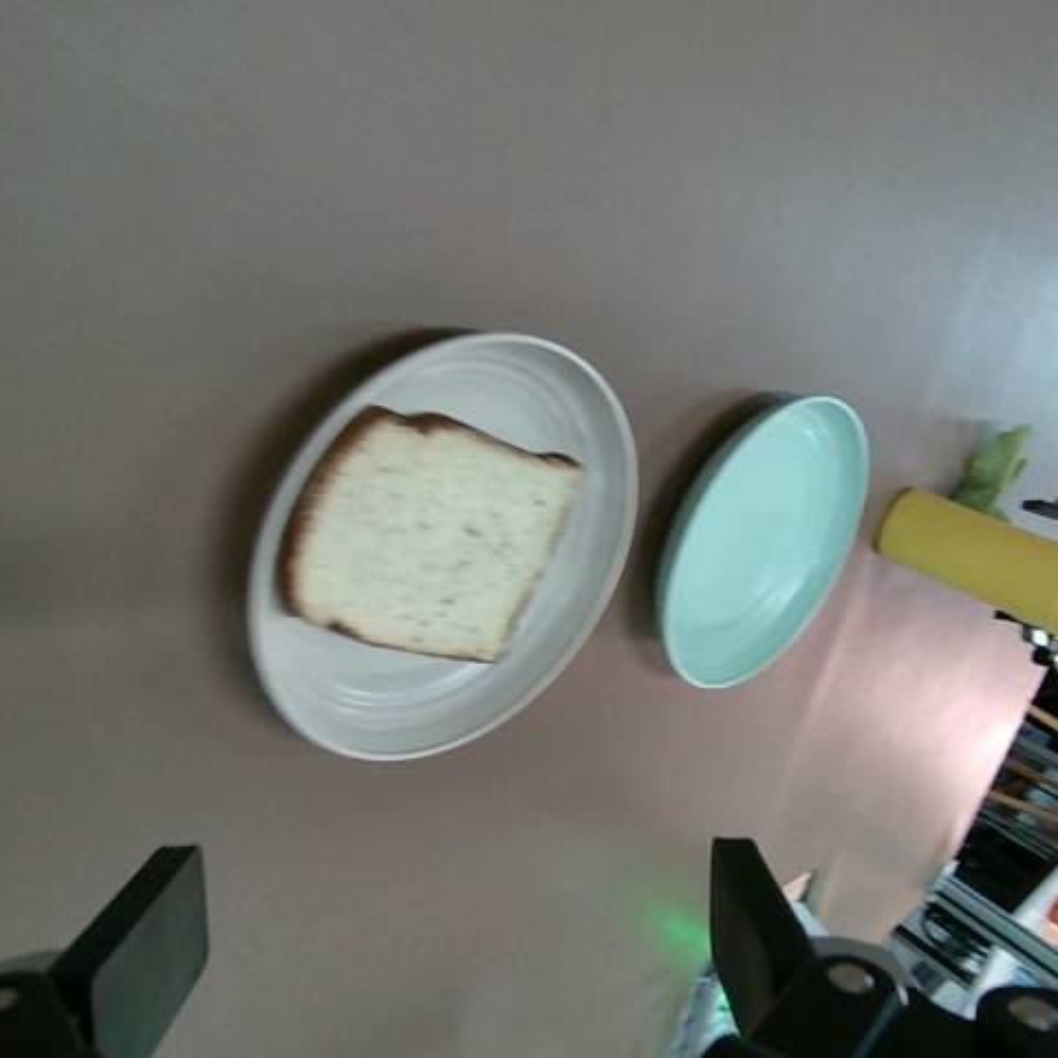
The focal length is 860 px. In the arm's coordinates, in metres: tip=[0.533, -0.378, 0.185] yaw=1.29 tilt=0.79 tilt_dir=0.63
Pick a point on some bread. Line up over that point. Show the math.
Bread: at (430, 534)
Where the gripper would land: (134, 501)
Gap right in the picture ≈ 0.112 m
Gap up in the picture ≈ -0.051 m
Picture right, in the arm's axes = (cos(yaw), sin(yaw)) = (cos(1.29), sin(1.29)) = (0.277, 0.961)
Picture up, in the arm's axes = (-sin(yaw), cos(yaw)) = (-0.961, 0.277)
Move = gap right × picture right + gap up × picture up = 0.112 × (0.277, 0.961) + (-0.051) × (-0.961, 0.277) = (0.080, 0.094) m
Target = tip + move = (0.533, -0.378) + (0.080, 0.094) = (0.613, -0.284) m
Length of the move = √(0.080² + 0.094²) = 0.123 m
Lined up before moving (within 0.02 m)? 0.123 ≥ 0.02, so no
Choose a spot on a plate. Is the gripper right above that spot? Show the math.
Plate: at (583, 596)
Where the gripper would land: (134, 501)
Gap right in the picture ≈ 0.195 m
Gap up in the picture ≈ -0.116 m
Picture right, in the arm's axes = (cos(yaw), sin(yaw)) = (cos(1.29), sin(1.29)) = (0.277, 0.961)
Picture up, in the arm's axes = (-sin(yaw), cos(yaw)) = (-0.961, 0.277)
Move = gap right × picture right + gap up × picture up = 0.195 × (0.277, 0.961) + (-0.116) × (-0.961, 0.277) = (0.165, 0.155) m
Target = tip + move = (0.533, -0.378) + (0.165, 0.155) = (0.698, -0.223) m
Length of the move = √(0.165² + 0.155²) = 0.226 m
Lined up (within 0.02 m)? 0.226 ≥ 0.02, so no
